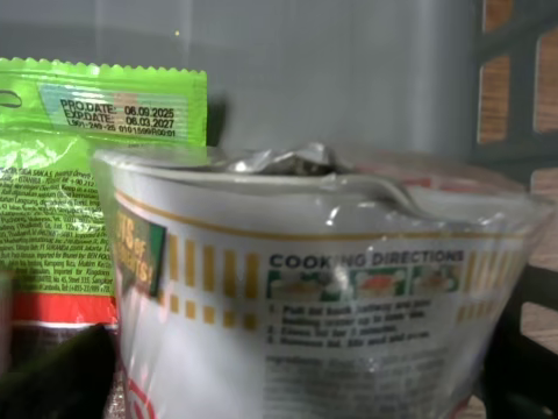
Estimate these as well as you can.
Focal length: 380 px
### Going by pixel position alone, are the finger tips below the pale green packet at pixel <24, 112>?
yes

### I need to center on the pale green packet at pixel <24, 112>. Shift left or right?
left

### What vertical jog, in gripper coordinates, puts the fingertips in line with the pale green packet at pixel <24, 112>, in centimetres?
up: 5.0

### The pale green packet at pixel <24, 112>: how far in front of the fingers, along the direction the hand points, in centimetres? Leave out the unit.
3.8

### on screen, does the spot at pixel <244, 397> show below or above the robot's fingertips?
below

